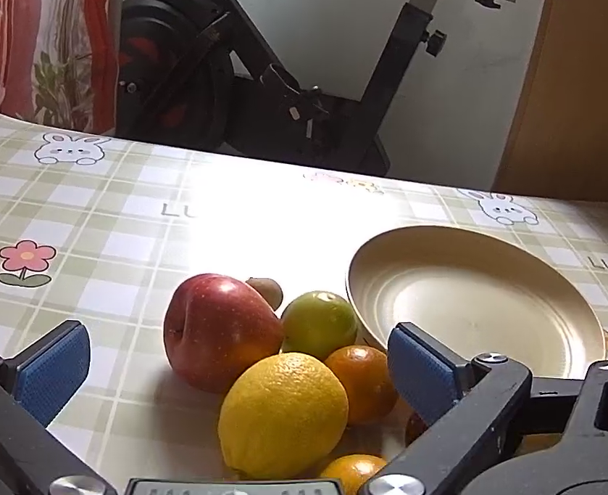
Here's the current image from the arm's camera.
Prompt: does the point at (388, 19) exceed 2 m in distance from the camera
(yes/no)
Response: No.

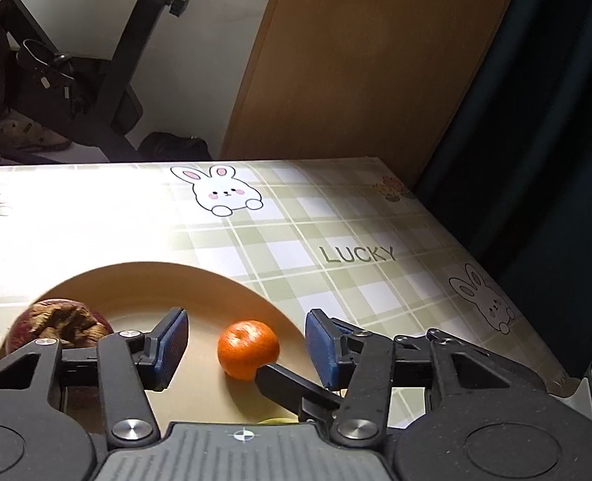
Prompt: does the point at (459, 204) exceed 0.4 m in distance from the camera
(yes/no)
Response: Yes.

